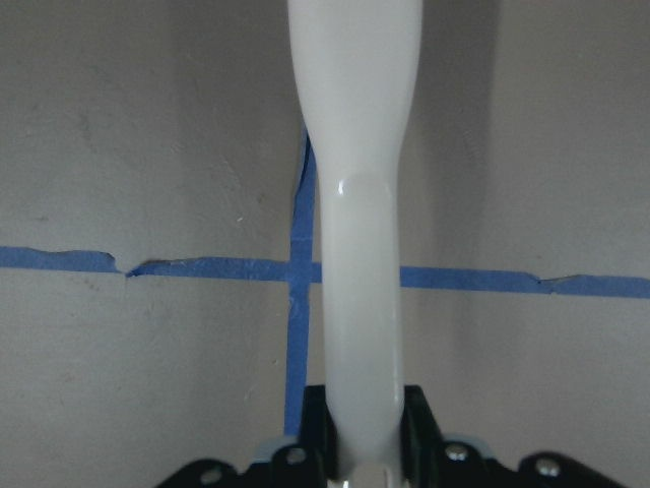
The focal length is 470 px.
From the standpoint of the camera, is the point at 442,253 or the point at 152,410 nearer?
the point at 442,253

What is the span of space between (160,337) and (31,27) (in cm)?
14.1

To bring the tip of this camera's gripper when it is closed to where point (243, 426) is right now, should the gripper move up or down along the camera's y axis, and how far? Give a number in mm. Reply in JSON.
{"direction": "down", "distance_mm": 31}

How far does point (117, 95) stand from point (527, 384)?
0.740 ft

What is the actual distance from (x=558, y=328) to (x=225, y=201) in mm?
162

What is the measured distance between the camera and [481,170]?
0.659 feet

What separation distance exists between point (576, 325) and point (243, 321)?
0.506 feet

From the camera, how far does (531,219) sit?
20.6cm

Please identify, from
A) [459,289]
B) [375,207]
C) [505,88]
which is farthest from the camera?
[459,289]

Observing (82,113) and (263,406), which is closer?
(82,113)

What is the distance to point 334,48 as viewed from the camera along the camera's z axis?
134 millimetres

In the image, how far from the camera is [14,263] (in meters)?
0.213

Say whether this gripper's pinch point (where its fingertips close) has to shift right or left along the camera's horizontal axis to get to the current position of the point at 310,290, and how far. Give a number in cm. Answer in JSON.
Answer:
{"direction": "left", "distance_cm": 2.0}

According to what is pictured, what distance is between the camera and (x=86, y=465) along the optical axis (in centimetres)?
23.9

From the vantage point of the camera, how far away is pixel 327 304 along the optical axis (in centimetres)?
14.2

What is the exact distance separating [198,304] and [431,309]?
0.350 feet

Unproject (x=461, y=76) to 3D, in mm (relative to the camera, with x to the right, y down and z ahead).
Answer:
(55, -69, 192)

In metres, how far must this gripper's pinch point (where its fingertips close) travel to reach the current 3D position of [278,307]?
0.072

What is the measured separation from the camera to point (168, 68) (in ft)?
0.630

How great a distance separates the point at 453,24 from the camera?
0.613ft

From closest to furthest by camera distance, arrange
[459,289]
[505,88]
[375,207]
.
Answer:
[375,207] → [505,88] → [459,289]

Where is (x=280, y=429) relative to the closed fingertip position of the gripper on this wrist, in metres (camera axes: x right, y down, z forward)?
(-0.035, 0.033, 0.072)

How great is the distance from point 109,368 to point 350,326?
0.146 meters

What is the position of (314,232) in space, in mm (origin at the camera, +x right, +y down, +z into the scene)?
(-5, -6, 208)

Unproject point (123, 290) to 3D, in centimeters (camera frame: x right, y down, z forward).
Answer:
(-9.3, 2.0, 21.6)

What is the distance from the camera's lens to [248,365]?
22.4 centimetres

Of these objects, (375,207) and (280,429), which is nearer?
(375,207)
